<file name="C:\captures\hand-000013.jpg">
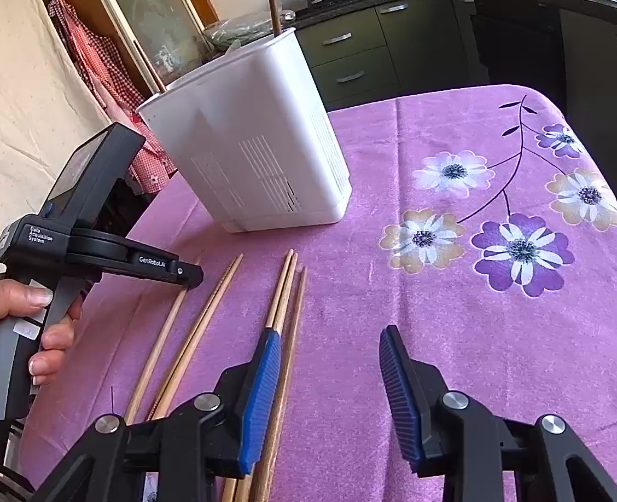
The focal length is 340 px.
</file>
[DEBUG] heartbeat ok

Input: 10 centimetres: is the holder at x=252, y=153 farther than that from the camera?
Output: yes
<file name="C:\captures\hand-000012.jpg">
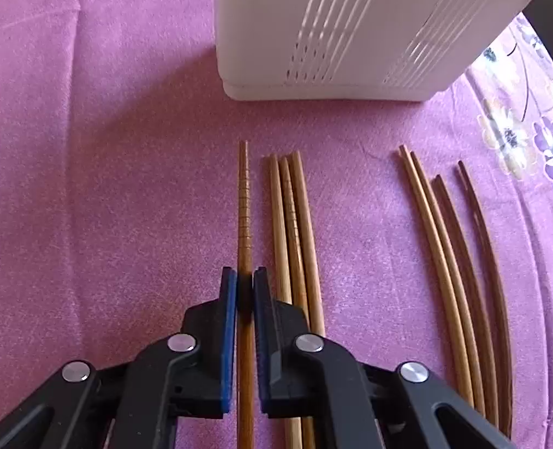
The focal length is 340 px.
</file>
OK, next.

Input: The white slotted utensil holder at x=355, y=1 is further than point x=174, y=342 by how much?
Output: I'd say 2 centimetres.
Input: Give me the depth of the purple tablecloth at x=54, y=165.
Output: About 14 centimetres.
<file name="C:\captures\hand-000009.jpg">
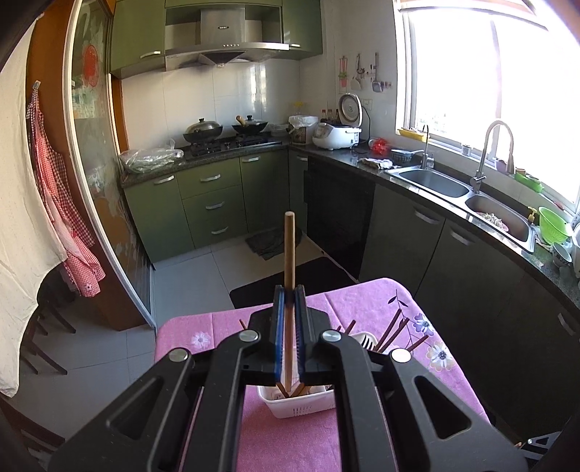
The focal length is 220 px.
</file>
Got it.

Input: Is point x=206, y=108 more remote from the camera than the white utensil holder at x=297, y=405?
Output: yes
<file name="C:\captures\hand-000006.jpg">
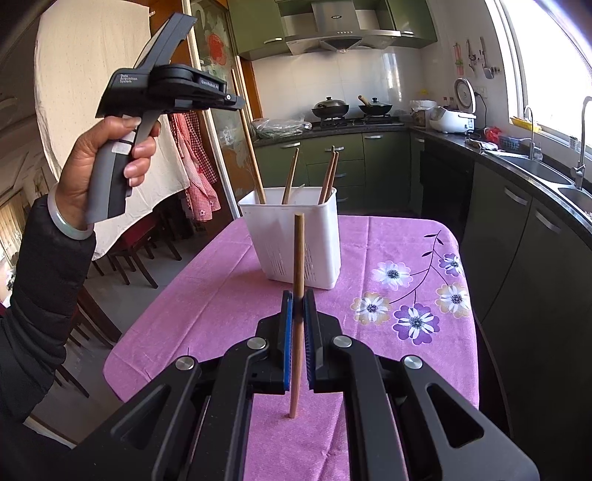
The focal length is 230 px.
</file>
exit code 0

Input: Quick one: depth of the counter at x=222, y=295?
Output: That's 41 centimetres.
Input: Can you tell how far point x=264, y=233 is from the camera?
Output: Around 35 centimetres.
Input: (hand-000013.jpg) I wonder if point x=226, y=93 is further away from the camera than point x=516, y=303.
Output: yes
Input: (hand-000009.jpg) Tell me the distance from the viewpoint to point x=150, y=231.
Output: 145 centimetres from the camera.
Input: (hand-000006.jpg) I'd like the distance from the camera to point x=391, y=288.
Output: Around 34 centimetres.
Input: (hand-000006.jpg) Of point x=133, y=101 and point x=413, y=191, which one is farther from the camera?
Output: Point x=413, y=191, by depth.
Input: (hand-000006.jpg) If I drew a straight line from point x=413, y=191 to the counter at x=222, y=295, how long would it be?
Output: Straight line: 178 centimetres.
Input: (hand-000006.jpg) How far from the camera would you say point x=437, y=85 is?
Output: Point x=437, y=85 sits about 139 centimetres away.
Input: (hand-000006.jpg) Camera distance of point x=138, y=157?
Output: Looks like 16 centimetres.
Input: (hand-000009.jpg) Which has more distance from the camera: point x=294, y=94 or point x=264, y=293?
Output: Point x=294, y=94, it's more distant.
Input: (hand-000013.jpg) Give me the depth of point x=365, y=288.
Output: I'd estimate 23 centimetres.
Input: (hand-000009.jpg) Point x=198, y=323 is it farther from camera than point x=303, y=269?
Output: no
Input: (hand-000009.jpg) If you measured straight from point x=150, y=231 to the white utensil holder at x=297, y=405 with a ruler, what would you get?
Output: That's roughly 164 centimetres.
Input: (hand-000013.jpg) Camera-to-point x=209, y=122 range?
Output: Looks like 23 centimetres.
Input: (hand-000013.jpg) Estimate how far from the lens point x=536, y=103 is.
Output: Maybe 30 centimetres.
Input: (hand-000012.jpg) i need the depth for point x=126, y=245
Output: The depth is 14 centimetres.
